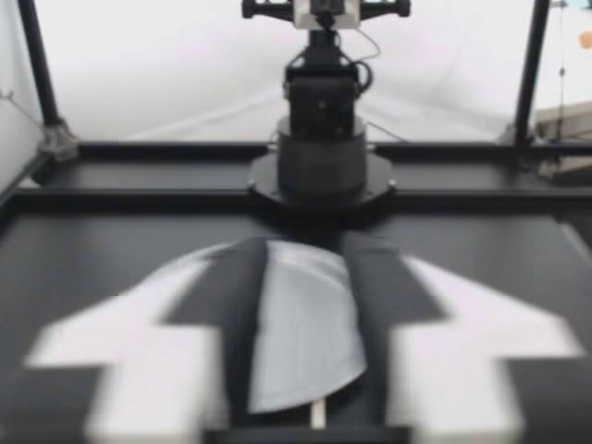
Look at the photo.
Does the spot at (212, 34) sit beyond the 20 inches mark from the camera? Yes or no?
yes

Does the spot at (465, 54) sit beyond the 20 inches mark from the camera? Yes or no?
yes

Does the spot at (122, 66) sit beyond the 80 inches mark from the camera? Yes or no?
no

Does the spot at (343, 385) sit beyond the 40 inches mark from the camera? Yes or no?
no

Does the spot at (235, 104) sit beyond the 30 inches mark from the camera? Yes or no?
yes

